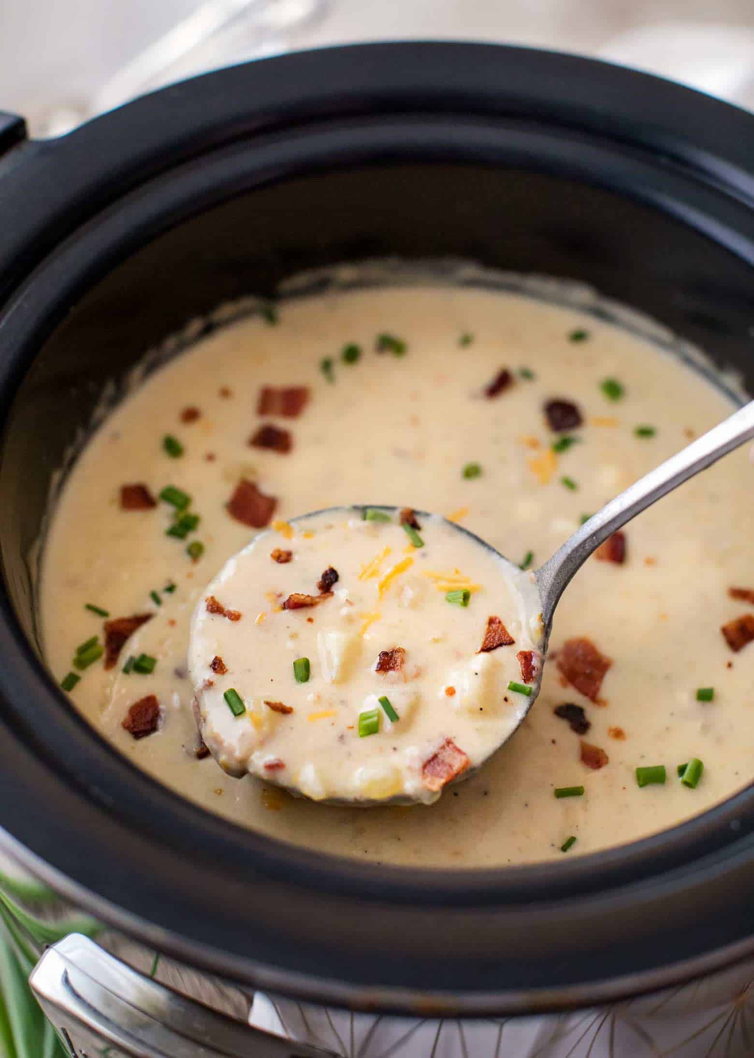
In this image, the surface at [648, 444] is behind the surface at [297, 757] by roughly 11.0cm.
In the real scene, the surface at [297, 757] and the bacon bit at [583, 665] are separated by 9.3cm, point to point.
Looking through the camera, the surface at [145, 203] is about 46.9cm away.
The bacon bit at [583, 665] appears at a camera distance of 45.4cm.
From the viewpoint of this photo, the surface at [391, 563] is 43.6cm away.
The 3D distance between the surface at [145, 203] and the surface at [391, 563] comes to 12.5cm.
